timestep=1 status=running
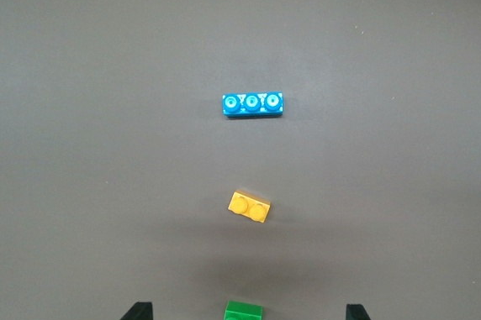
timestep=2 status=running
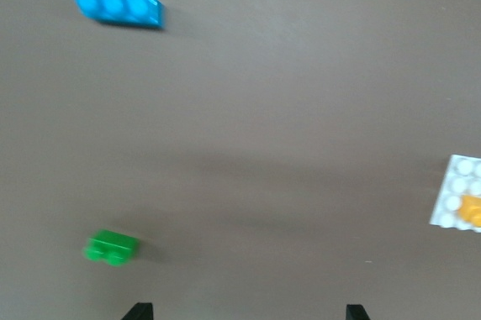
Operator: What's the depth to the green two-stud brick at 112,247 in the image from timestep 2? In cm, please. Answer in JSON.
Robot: {"estimate_cm": 52.4}
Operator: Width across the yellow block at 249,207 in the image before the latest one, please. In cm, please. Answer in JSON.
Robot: {"estimate_cm": 3.7}
